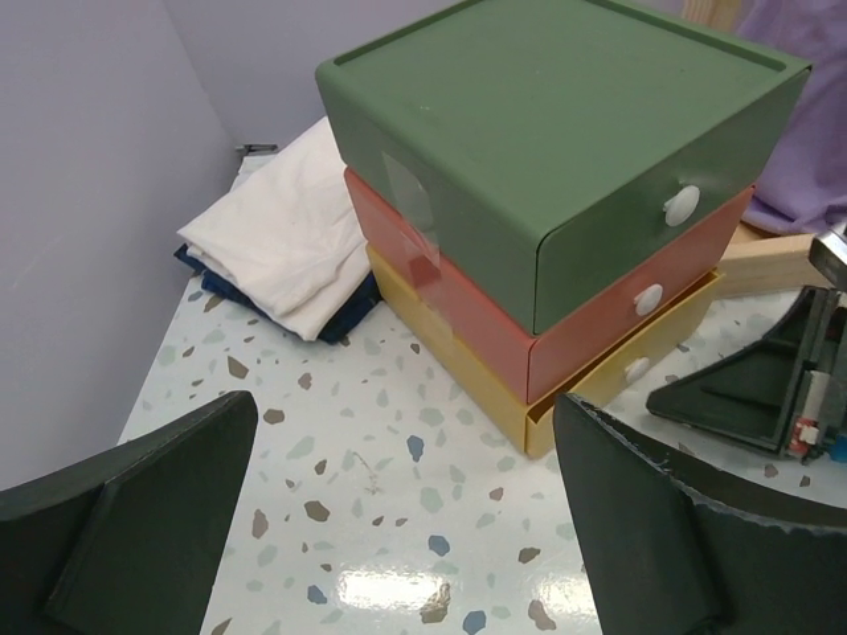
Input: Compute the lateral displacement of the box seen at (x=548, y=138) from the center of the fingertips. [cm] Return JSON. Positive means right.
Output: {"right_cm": 6.4}
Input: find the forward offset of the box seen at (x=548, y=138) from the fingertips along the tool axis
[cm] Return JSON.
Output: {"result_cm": 14.6}
